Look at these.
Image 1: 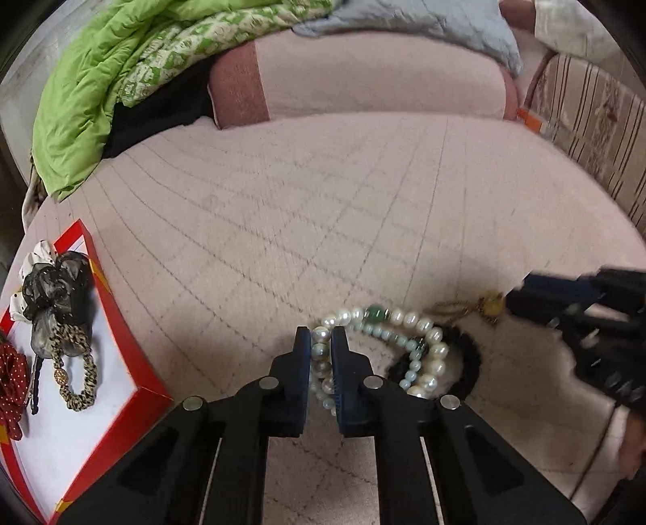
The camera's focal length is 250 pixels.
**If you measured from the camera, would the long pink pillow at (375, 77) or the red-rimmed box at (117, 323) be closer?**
the red-rimmed box

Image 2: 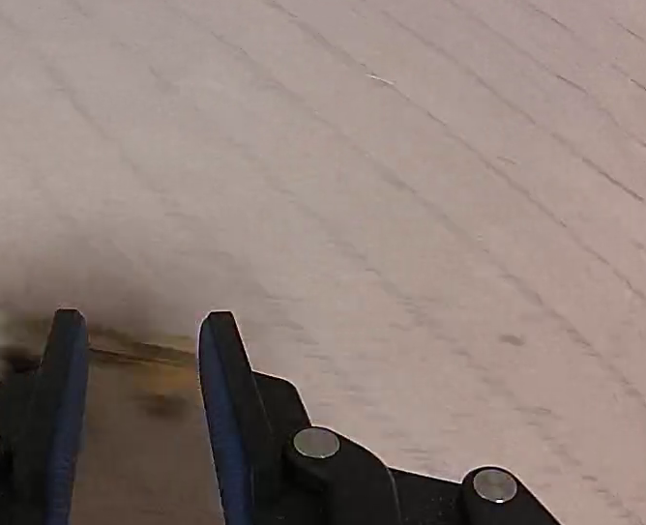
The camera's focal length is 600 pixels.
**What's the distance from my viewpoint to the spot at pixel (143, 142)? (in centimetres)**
21.5cm

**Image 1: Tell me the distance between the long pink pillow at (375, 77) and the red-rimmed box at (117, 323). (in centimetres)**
53.5cm

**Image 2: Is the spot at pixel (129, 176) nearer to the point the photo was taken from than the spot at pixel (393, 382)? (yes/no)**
no

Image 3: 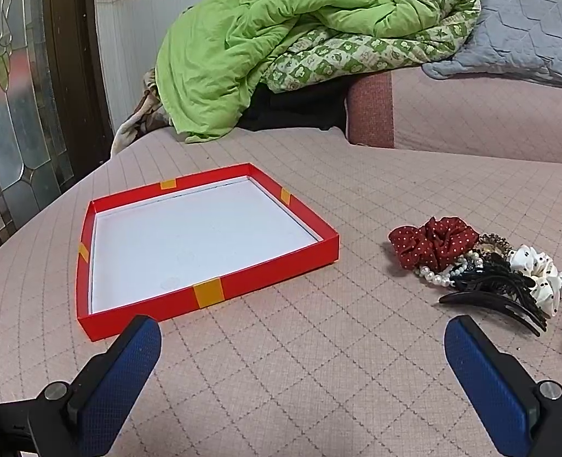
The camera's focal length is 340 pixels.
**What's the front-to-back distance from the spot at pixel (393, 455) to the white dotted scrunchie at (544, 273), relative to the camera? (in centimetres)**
9.8cm

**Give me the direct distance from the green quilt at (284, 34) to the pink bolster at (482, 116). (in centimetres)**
50.7cm

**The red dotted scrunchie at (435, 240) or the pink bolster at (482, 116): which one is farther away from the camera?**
the pink bolster

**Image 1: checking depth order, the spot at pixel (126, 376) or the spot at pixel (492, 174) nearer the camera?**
the spot at pixel (126, 376)

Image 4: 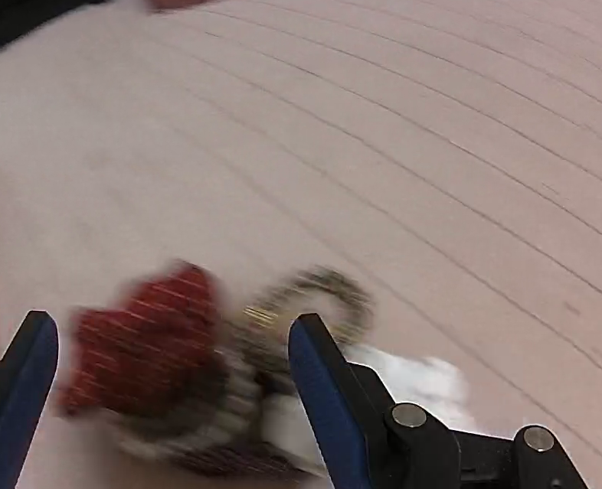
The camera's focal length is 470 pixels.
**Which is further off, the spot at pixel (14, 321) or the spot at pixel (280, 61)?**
the spot at pixel (280, 61)

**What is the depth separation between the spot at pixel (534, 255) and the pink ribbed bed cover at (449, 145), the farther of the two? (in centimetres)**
5.1cm

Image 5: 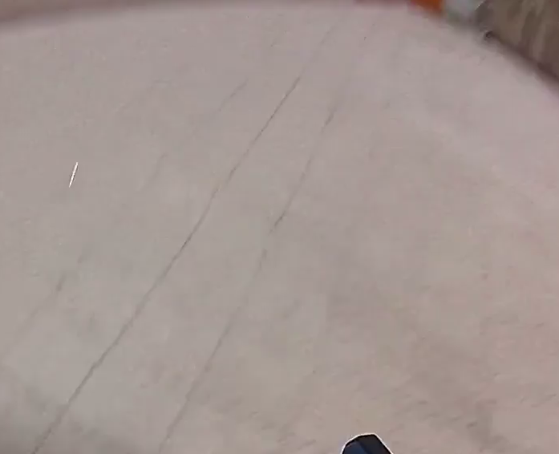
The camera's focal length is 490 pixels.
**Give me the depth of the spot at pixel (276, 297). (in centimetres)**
19.8cm

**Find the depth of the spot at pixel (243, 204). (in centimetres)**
23.7cm

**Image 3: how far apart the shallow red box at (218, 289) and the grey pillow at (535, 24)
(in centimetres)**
92.5cm

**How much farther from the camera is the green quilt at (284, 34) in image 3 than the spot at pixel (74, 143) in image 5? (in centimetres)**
46.2cm

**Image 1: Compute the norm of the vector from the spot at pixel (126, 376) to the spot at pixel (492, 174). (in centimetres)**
42.5cm

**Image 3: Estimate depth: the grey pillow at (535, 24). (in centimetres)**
54.2cm

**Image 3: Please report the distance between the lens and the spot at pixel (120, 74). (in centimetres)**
106.3cm

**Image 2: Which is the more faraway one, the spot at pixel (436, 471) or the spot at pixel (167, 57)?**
the spot at pixel (167, 57)

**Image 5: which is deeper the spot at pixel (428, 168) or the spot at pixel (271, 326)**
the spot at pixel (428, 168)

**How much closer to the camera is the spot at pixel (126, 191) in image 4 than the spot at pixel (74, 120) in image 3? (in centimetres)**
62.5cm

